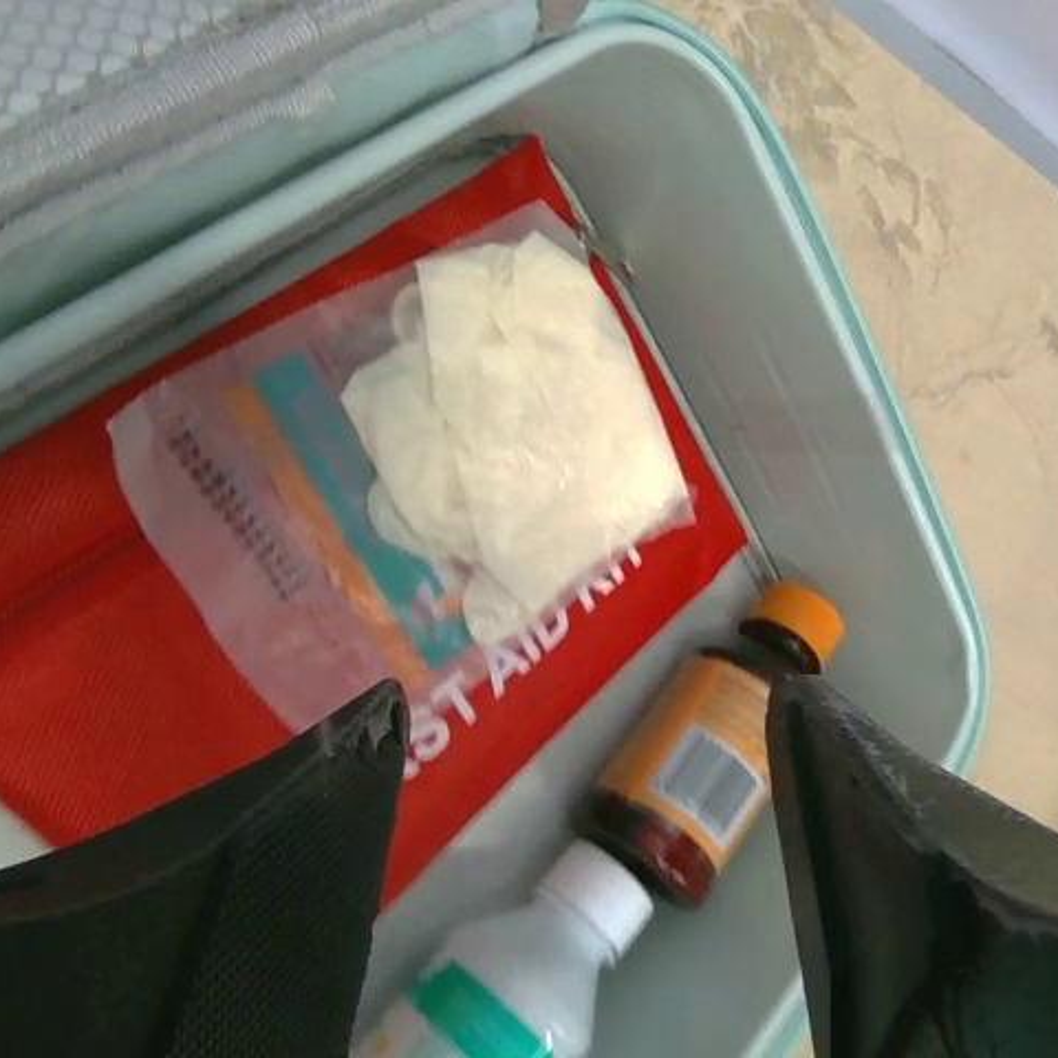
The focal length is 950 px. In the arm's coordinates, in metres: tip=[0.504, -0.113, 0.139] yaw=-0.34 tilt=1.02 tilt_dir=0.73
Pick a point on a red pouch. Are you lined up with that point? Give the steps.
Red pouch: pixel (1, 605)
Going straight down, the gripper lands at: (376, 648)
Offset right in the picture ~ -0.072 m
Offset up in the picture ~ 0.013 m
Picture right, in the arm's axes = (cos(yaw), sin(yaw)) = (cos(-0.34), sin(-0.34)) = (0.943, -0.333)
Picture up, in the arm's axes = (-sin(yaw), cos(yaw)) = (0.333, 0.943)
Move = offset right * picture right + offset up * picture up = -0.072 * (0.943, -0.333) + 0.013 * (0.333, 0.943) = (-0.064, 0.036) m
New position = tip + move = (0.504, -0.113) + (-0.064, 0.036) = (0.440, -0.077) m
Length of the move = sqrt((-0.064)**2 + 0.036**2) = 0.073 m
Lined up (within 0.02 m)? 0.073 >= 0.02, so no
